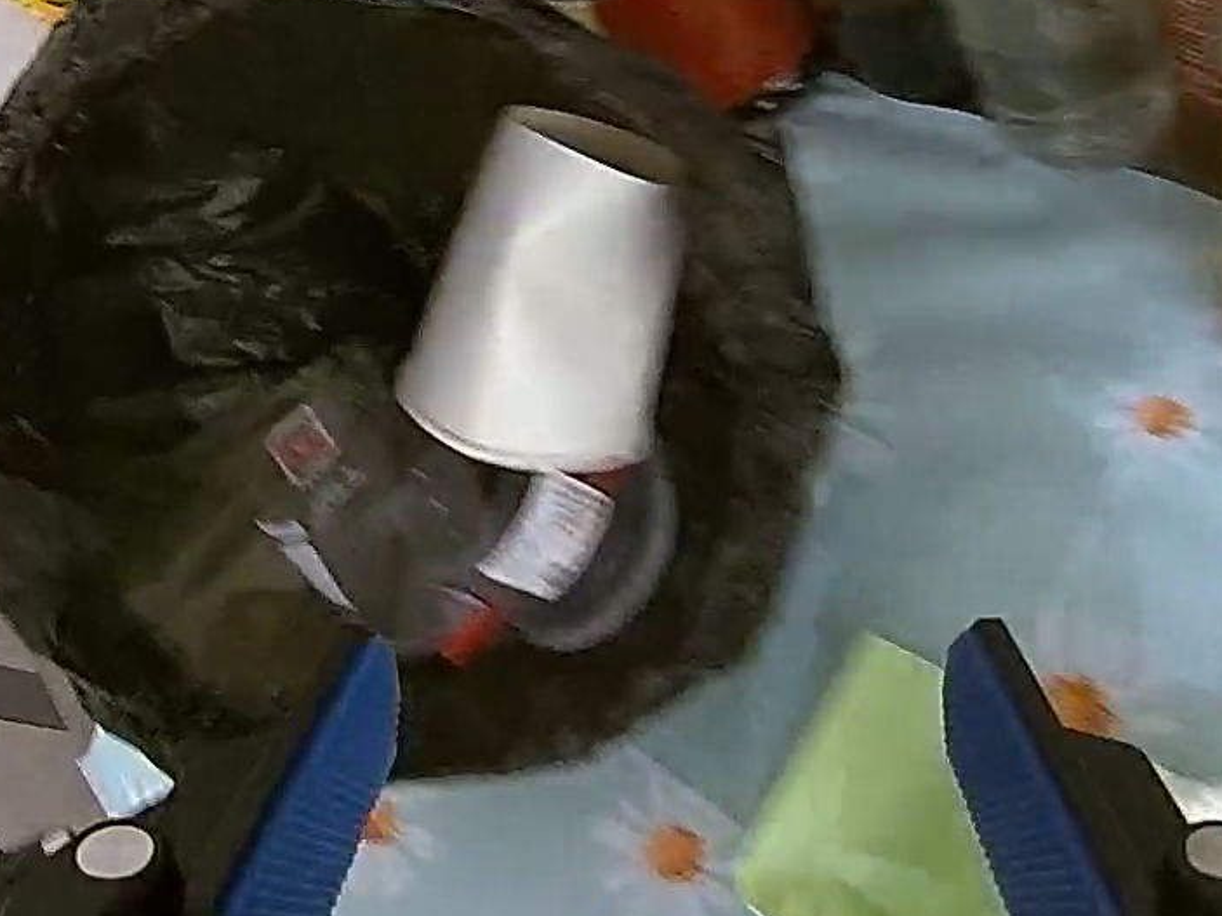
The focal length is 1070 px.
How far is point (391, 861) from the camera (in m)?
0.370
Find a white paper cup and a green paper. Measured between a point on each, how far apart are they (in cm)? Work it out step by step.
White paper cup: at (544, 329), depth: about 28.9 cm
Green paper: at (863, 854), depth: about 26.1 cm
Offset across the image: about 16.4 cm
Depth offset = 28.9 - 26.1 = 2.8 cm
Distance = sqrt(offset across the image^2 + depth offset^2) = sqrt(16.4^2 + 2.8^2) = 16.6 cm
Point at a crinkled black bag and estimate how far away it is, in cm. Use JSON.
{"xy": [225, 179], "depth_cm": 33.2}
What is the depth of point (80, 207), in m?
0.286
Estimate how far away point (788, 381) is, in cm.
27.2
